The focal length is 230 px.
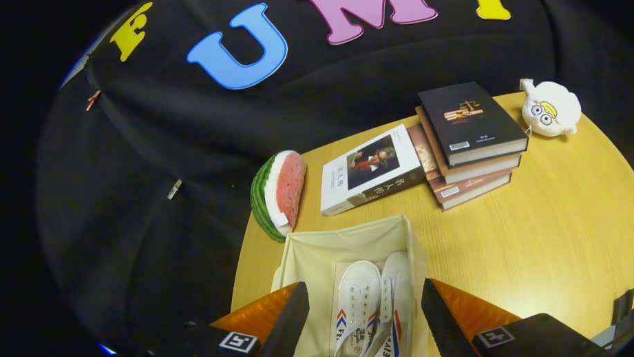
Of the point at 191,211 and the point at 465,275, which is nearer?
the point at 465,275

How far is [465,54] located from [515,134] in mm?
481

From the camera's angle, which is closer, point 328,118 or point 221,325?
point 221,325

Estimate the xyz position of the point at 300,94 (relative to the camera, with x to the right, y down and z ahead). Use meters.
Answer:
(-0.069, -0.331, 0.738)

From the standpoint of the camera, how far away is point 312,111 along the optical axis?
78.3 centimetres

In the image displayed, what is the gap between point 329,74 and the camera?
0.673 m

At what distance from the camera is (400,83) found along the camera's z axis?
2.182 feet

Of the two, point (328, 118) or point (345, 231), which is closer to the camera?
point (345, 231)

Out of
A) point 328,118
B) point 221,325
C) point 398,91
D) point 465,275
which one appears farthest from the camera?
point 328,118

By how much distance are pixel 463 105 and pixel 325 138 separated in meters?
0.541

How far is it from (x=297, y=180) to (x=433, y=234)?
0.406m

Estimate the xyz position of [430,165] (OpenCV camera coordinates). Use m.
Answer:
(0.245, -0.036, 0.448)

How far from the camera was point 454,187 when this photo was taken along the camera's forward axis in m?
0.379

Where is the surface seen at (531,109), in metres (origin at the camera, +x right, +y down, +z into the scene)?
(0.505, -0.221, 0.340)

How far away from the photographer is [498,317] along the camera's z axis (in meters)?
0.061

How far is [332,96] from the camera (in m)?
0.734

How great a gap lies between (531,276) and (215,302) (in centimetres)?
117.1

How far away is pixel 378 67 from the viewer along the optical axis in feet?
2.082

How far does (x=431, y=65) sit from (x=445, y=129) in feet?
1.316

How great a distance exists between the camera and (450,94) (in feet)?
1.532

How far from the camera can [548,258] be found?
0.678 feet

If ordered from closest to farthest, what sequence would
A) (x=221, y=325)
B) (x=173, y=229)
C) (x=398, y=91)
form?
(x=221, y=325)
(x=398, y=91)
(x=173, y=229)

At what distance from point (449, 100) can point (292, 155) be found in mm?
478
